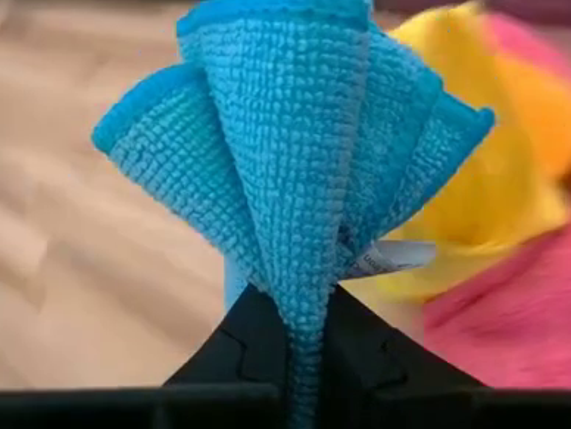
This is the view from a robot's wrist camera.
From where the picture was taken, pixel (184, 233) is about 399 millimeters away.
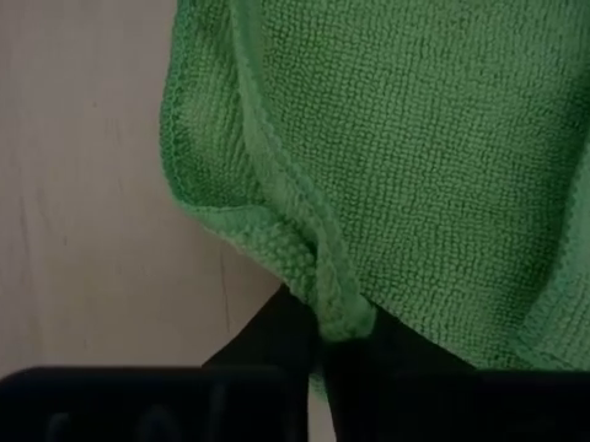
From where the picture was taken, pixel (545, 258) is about 113 millimeters away.
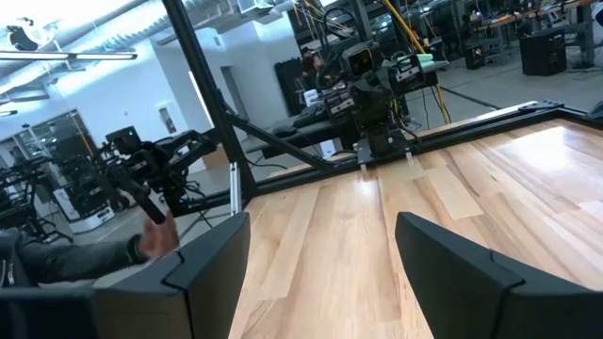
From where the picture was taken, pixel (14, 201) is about 3242 millimeters away.
